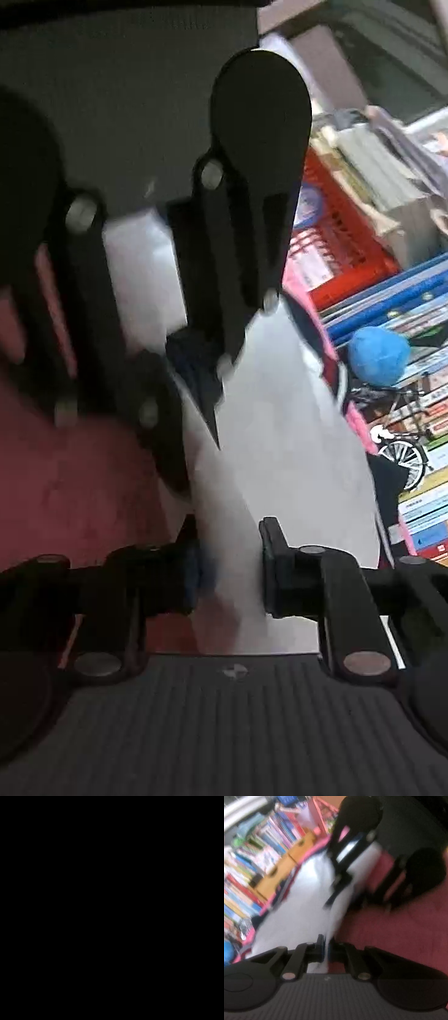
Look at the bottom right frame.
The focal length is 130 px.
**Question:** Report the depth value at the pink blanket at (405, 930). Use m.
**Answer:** about 0.116 m

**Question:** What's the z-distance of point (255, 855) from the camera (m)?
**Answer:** about 0.482 m

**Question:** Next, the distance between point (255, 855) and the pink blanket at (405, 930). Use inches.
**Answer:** about 25.0 in

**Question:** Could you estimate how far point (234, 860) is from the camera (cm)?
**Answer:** about 40.5 cm

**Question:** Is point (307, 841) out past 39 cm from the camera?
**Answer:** yep

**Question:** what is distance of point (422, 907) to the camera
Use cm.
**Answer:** about 11.7 cm

